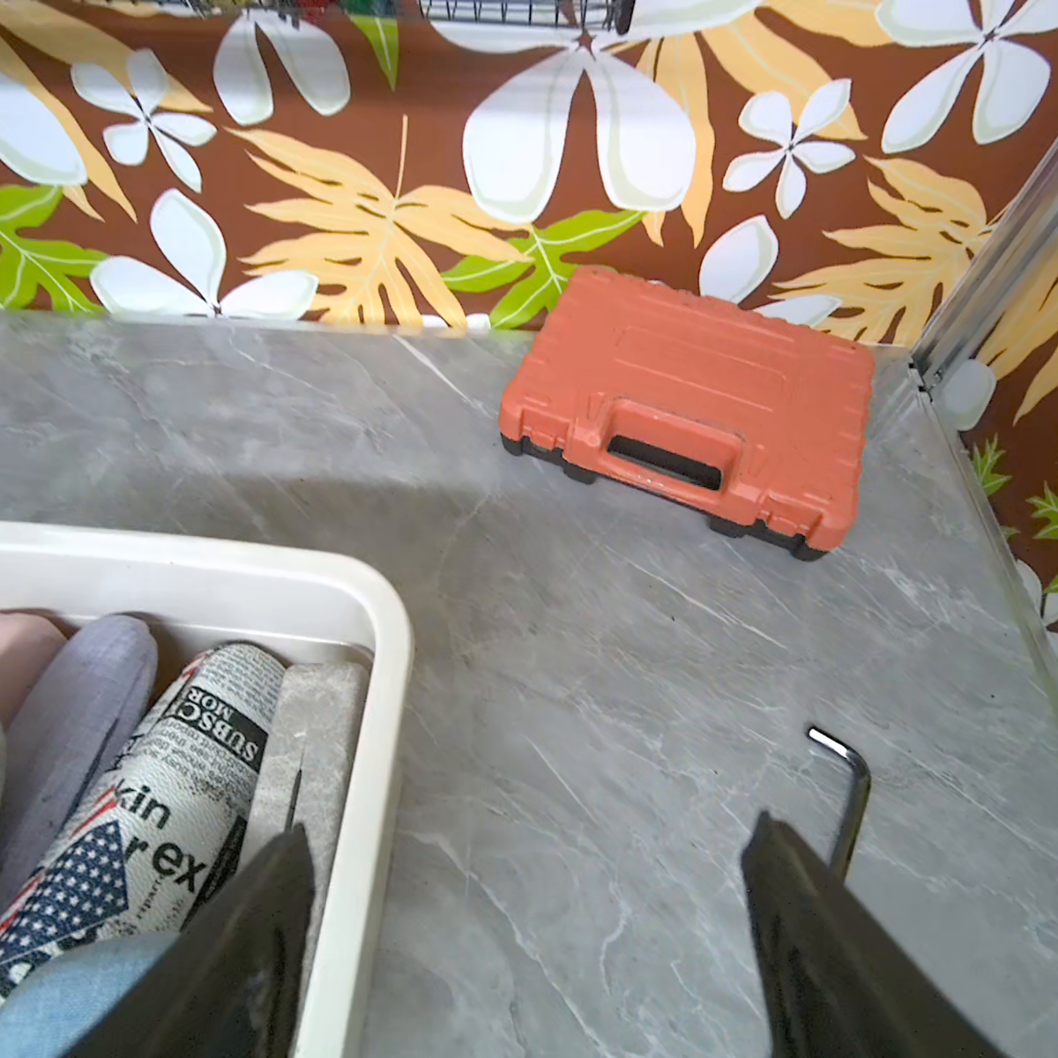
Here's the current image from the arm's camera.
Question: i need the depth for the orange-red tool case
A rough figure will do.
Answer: 46 centimeters

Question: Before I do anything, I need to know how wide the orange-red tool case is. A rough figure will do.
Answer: 26 centimeters

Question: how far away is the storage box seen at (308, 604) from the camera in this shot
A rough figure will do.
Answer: 27 centimeters

